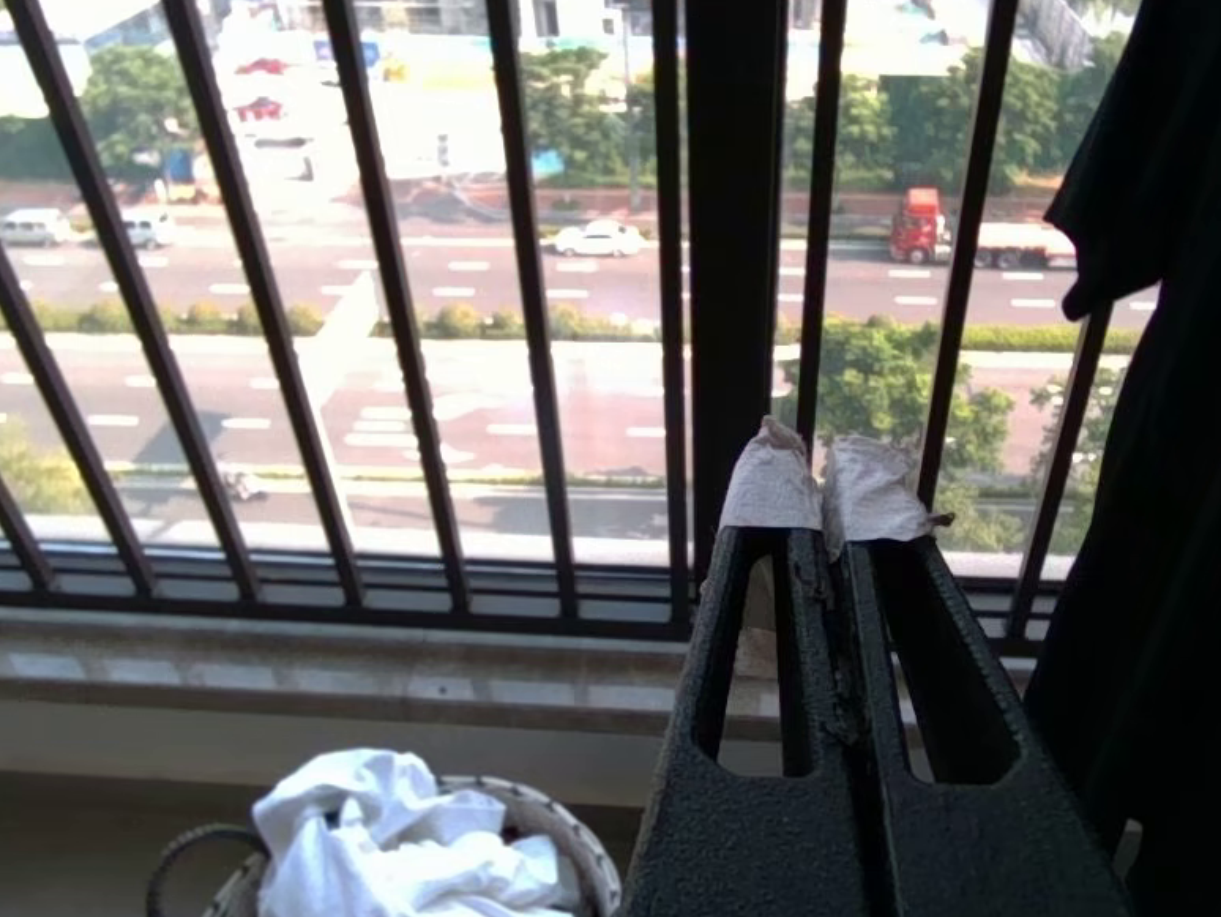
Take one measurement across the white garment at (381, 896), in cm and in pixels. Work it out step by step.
Physical span ≈ 27.8 cm
Endpoints: (262, 895), (579, 898)
Span in the image = √((579 - 262)² + (898 - 895)²) = 317 px
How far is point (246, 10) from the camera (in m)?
0.83
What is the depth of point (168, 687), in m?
1.21
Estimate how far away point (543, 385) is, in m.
1.02
